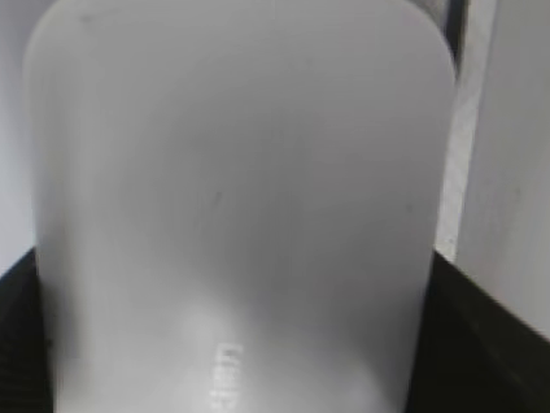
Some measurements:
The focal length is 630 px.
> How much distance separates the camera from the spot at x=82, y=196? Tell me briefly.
The depth at the spot at x=82, y=196 is 9.2 centimetres.
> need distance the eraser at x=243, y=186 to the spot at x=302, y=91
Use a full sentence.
Going straight from the eraser at x=243, y=186 to the spot at x=302, y=91 covers 1.6 centimetres.
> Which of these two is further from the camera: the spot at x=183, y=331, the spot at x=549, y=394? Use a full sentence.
Out of the spot at x=183, y=331 and the spot at x=549, y=394, the one further from the camera is the spot at x=183, y=331.
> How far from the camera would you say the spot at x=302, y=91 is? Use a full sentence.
From the viewpoint of this photo, the spot at x=302, y=91 is 8.8 centimetres away.
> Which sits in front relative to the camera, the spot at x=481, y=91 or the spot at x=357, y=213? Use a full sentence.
Depth-wise, of the spot at x=481, y=91 and the spot at x=357, y=213, the nearer is the spot at x=357, y=213.
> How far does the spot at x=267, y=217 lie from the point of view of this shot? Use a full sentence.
Looking through the camera, the spot at x=267, y=217 is about 9.4 centimetres away.
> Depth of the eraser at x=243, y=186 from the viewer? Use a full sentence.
From the lens, the eraser at x=243, y=186 is about 9.2 centimetres away.
